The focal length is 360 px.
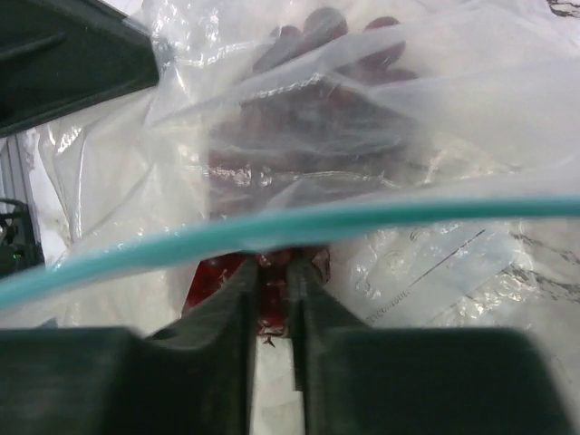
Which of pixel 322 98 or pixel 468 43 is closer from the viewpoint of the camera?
pixel 468 43

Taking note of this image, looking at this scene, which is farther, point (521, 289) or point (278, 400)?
point (278, 400)

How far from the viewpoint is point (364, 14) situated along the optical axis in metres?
0.182

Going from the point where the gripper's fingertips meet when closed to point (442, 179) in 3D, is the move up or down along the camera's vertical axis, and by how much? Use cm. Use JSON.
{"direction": "up", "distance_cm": 3.4}

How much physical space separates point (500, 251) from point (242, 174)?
12.2 centimetres

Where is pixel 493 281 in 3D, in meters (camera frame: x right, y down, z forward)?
(0.071, 0.022, 0.124)

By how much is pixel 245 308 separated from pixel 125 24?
11.0 cm

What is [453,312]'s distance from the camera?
130mm

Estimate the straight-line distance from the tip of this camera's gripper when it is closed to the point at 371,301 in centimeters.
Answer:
4.3

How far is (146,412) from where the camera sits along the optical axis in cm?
3.6

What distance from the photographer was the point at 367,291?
15.2 cm

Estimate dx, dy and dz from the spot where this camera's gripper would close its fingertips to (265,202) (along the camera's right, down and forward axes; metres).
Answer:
(-0.007, -0.027, 0.033)

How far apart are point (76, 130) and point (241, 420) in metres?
0.385

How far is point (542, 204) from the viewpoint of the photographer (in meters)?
0.119

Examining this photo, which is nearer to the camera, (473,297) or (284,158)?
(473,297)

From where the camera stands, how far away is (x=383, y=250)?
0.496 feet

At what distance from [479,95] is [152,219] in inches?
8.63

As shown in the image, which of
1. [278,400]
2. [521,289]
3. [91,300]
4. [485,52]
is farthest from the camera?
[91,300]

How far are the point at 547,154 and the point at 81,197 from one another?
0.361 m

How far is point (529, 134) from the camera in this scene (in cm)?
12.7

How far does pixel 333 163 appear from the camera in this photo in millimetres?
170

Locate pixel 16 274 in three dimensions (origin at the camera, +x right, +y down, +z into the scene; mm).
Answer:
(-295, 59, 378)

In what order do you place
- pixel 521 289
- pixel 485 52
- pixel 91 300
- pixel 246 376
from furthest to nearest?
pixel 91 300 → pixel 485 52 → pixel 521 289 → pixel 246 376

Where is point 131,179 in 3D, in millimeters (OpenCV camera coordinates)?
(-129, -32, 286)

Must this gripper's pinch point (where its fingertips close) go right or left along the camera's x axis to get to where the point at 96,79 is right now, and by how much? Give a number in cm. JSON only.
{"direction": "left", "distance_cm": 6.6}

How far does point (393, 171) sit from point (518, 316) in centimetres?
7.2

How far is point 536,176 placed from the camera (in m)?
0.123
